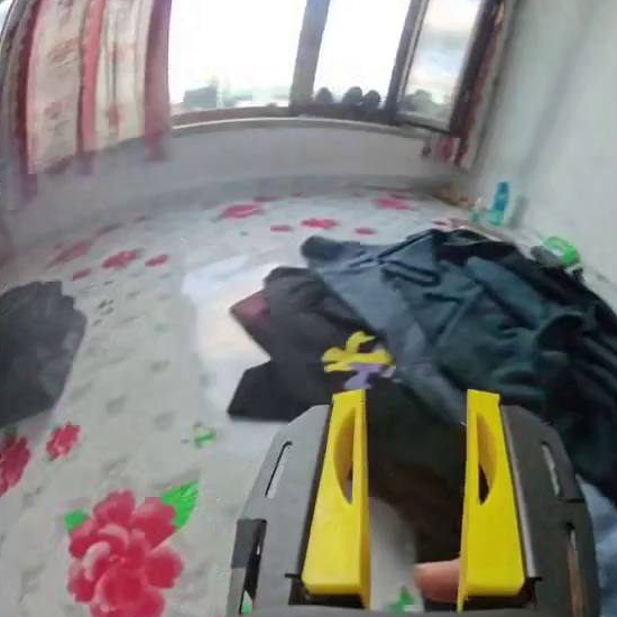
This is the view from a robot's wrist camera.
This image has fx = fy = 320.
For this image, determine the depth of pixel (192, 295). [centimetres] Around 98.2 cm.
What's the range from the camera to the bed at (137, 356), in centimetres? Looks like 78.0 cm.
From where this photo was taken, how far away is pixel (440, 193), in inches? 78.3 in.
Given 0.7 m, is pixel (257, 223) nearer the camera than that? No
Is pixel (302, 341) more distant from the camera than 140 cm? No
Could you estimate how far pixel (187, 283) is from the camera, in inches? The depth is 41.2 in.
